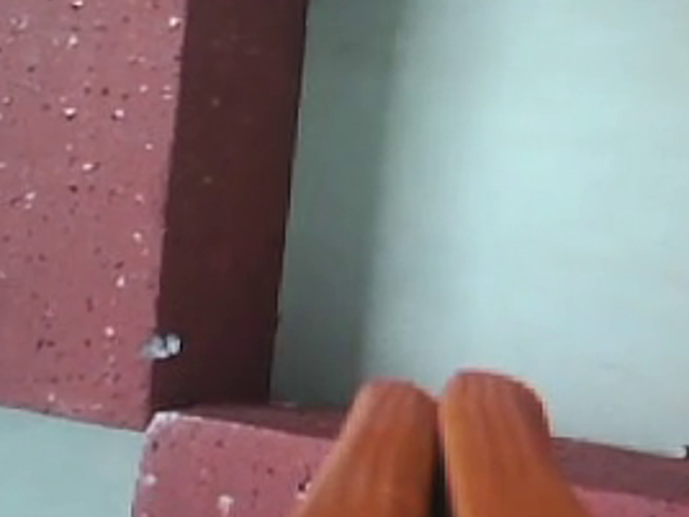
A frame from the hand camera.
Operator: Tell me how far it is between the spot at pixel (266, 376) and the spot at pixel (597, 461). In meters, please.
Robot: ~0.094 metres
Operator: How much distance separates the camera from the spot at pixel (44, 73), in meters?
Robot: 0.304 metres, roughly.
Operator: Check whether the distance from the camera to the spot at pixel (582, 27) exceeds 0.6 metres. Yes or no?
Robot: No.
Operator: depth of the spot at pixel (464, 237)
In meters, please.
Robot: 0.299 metres or so.
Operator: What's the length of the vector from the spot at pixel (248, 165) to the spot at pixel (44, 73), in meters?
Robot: 0.052 metres
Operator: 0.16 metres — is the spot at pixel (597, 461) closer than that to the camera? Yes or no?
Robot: No.
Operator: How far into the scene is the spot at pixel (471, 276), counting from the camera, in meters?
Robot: I'd estimate 0.298 metres.
